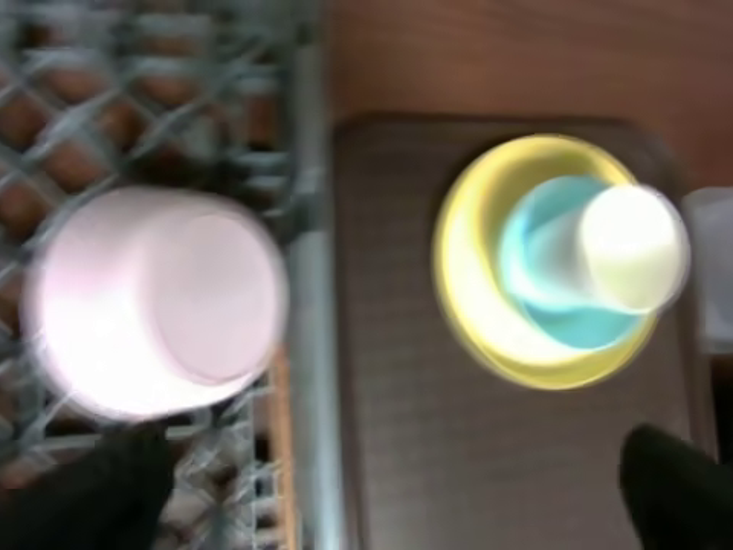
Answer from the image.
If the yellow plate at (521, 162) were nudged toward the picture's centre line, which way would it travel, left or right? left
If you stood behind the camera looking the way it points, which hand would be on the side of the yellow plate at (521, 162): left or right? right
